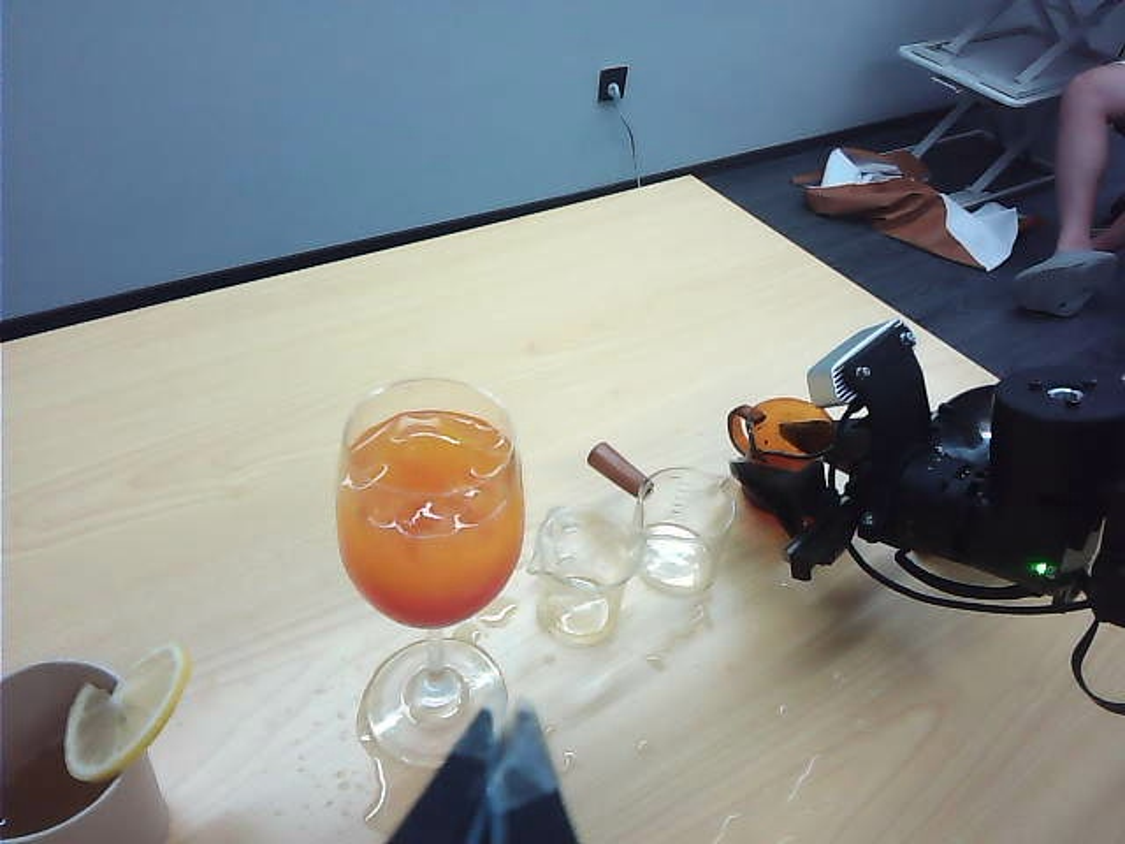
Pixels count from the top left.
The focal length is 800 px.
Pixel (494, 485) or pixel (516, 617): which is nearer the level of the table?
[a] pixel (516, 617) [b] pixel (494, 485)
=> [a]
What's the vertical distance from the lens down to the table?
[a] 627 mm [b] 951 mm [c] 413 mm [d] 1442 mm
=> [c]
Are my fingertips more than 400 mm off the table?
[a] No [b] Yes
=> [a]
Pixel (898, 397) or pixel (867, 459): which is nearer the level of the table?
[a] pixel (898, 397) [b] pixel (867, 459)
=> [b]
